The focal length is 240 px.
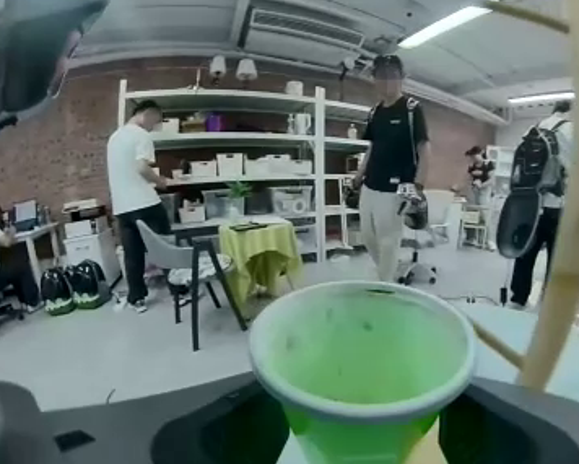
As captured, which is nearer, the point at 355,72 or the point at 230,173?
the point at 230,173

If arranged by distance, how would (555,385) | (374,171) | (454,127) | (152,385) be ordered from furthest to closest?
1. (454,127)
2. (374,171)
3. (152,385)
4. (555,385)

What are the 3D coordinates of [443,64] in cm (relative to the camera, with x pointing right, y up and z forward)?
(231.4, 287.5, 312.2)

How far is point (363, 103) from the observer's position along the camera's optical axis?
12.108 ft

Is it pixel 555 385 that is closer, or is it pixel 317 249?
pixel 555 385

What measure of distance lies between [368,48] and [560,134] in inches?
121.61

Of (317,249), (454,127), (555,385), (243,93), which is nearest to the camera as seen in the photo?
(555,385)

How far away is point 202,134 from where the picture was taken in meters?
2.527

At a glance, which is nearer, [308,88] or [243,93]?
[243,93]

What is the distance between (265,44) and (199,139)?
5.054 ft

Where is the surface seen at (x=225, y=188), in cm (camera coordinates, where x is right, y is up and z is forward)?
(-75.4, 50.7, 295.6)

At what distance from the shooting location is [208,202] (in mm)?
2691

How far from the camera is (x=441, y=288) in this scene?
2.063 meters

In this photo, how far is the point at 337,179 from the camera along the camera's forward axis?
3.494 metres

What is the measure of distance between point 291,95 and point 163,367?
281.5 cm

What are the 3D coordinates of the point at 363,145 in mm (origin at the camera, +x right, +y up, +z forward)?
(946, 1182, 3139)

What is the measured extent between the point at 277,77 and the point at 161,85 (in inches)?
59.54

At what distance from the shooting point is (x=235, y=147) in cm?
319.1

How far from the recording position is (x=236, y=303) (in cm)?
170.8

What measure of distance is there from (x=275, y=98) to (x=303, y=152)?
0.919 metres

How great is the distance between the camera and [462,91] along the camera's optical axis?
365.6cm

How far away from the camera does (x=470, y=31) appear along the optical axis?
2.100 metres

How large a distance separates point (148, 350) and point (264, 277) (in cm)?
107.8
